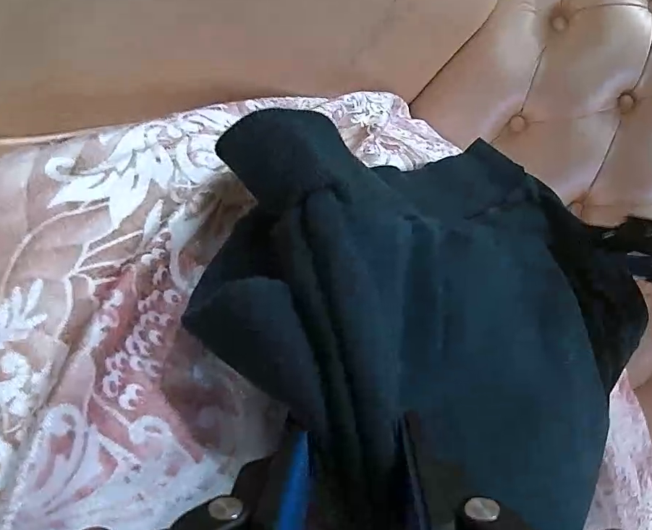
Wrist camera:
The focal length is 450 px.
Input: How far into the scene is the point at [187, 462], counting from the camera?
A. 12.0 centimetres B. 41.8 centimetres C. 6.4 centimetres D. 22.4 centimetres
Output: A
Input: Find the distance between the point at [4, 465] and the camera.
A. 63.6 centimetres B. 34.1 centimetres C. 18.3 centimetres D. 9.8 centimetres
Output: D
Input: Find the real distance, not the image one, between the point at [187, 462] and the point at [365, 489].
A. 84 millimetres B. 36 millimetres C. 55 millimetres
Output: C
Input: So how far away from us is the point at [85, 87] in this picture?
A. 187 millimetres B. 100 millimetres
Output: A
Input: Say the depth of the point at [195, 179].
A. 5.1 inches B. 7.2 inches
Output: B
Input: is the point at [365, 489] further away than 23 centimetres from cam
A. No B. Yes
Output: A
